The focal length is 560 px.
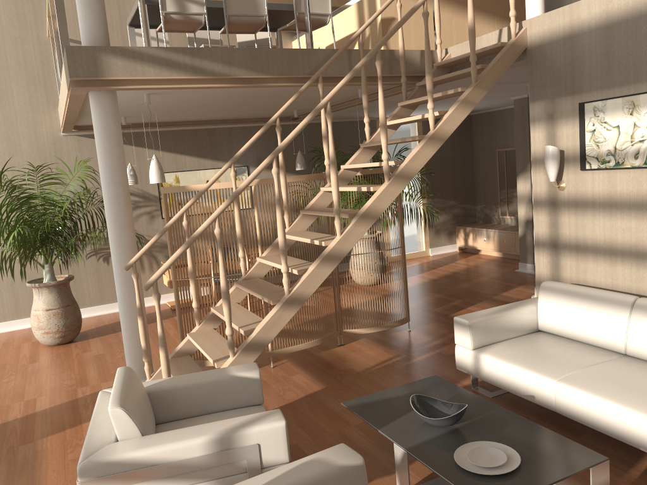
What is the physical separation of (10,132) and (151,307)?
9.17 ft

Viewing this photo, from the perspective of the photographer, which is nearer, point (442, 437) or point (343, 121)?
point (442, 437)

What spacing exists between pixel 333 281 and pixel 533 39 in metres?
2.64

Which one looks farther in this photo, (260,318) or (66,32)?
(66,32)

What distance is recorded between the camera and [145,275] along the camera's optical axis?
25.3ft

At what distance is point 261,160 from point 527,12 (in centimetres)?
406

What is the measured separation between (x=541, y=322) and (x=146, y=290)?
2718 millimetres

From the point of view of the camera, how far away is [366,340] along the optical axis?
5433mm

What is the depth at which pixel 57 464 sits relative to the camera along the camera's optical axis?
351 centimetres

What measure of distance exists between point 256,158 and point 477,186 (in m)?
4.15

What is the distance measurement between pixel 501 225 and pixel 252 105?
16.2 feet

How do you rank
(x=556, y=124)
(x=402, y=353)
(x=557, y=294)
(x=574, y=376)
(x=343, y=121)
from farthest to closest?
(x=343, y=121), (x=402, y=353), (x=556, y=124), (x=557, y=294), (x=574, y=376)

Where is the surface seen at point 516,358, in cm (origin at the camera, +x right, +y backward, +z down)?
(123, -356, 74)

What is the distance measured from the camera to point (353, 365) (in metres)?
4.77

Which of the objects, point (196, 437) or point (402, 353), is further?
point (402, 353)

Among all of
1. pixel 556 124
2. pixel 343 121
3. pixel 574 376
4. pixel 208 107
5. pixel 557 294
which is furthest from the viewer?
pixel 343 121

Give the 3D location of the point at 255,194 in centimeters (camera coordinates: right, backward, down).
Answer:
(-57, -469, -40)

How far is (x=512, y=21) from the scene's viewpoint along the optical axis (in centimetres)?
437

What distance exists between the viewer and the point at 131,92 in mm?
4868

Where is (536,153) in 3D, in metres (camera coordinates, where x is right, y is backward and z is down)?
(1.71, -4.49, -0.71)

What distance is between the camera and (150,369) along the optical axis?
429 cm

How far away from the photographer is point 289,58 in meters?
4.70

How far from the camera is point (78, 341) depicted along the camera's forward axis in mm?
6250
